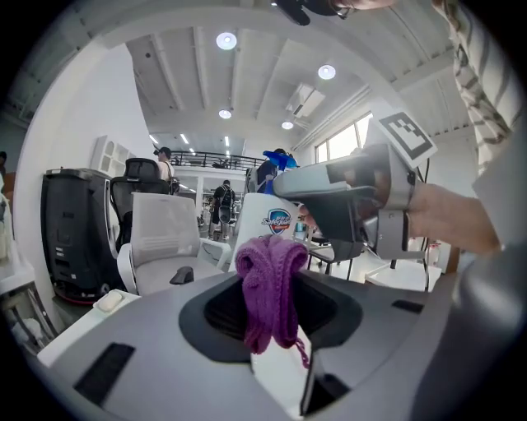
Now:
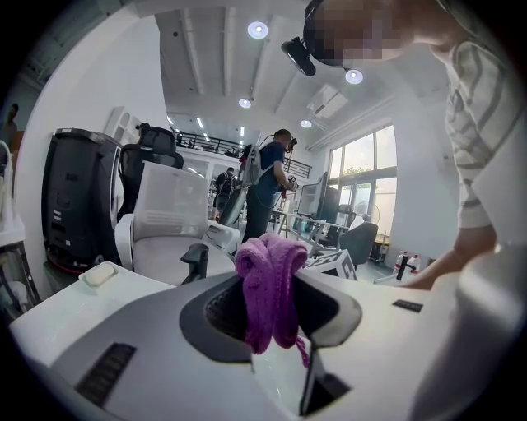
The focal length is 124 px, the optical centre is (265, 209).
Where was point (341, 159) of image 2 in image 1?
[326, 154]
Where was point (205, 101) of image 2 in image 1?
[186, 117]
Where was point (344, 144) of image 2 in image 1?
[327, 139]
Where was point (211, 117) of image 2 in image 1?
[194, 132]
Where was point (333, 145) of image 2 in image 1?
[317, 141]
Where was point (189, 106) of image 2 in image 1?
[171, 124]
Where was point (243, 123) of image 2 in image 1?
[226, 133]
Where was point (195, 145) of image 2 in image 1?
[182, 161]
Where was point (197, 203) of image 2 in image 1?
[188, 224]
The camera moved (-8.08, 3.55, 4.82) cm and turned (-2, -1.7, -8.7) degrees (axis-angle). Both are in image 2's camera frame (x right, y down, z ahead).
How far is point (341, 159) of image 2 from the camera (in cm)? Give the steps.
In image 1: (326, 154)
Lens distortion: too large to triangulate
Depth by eye ≈ 478.1 cm
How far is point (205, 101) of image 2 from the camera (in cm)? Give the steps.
In image 1: (186, 117)
Lens distortion: too large to triangulate
Depth by eye ≈ 451.8 cm
